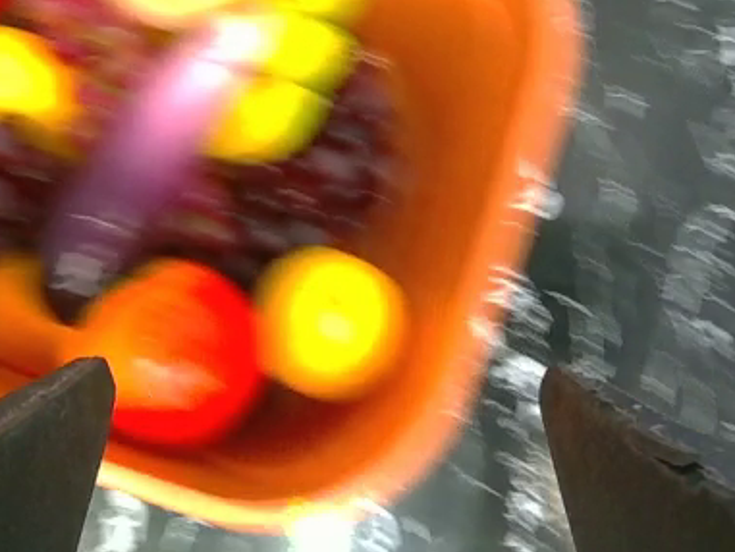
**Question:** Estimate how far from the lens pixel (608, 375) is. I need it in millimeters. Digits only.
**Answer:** 487

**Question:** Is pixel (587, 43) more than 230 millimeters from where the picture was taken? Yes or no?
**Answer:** Yes

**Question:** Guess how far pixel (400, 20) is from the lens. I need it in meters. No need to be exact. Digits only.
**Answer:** 0.39

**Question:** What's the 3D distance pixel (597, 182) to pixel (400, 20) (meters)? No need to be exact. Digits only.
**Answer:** 0.19

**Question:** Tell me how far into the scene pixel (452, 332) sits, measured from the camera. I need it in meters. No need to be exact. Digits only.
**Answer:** 0.29

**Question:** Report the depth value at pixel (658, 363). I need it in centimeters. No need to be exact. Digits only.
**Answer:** 50

